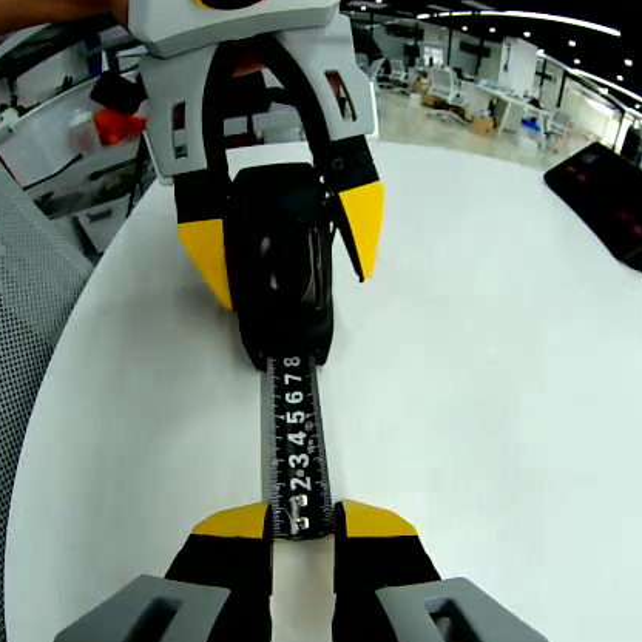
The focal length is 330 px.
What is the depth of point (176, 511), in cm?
12.5
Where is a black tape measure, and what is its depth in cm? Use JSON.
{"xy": [298, 493], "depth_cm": 11.8}
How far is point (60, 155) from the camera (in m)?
0.736
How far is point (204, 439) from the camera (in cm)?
14.8
